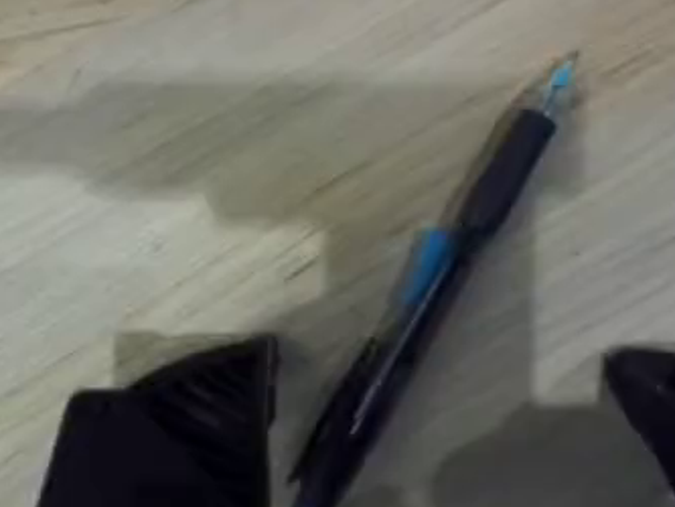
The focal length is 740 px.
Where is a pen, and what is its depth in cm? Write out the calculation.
Location: (361, 402)
Edge pixels: (407, 277), (451, 303)
Span in pixels = √((451 - 407)² + (303 - 277)²) = 51 px
Physical span ≈ 1.4 cm
Depth = focal length · physical span / span in pixels = 740 · 1.4 / 51 = 20.3 cm
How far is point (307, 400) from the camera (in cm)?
20.8
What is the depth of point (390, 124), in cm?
20.2
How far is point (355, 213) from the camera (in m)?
0.204
